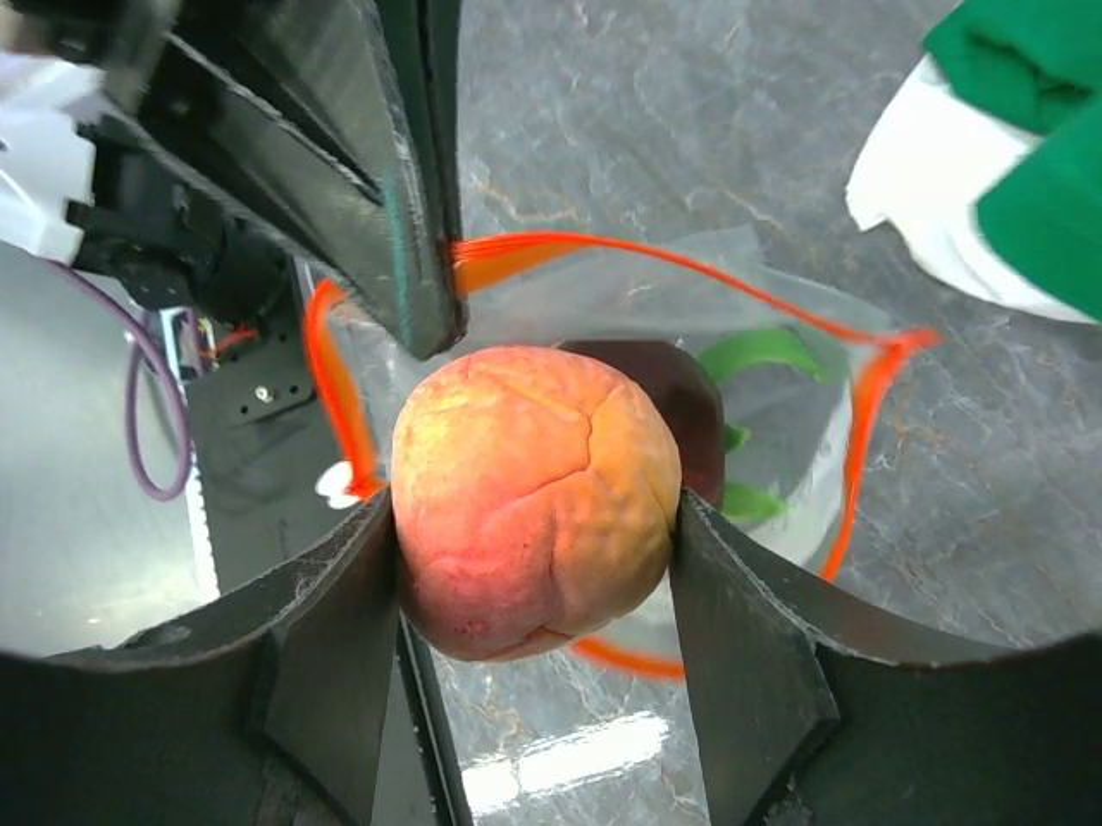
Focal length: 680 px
the peach-coloured round fruit at (x=538, y=465) measured width: 2 inches.
estimated depth of the peach-coloured round fruit at (x=538, y=465): 5 inches.
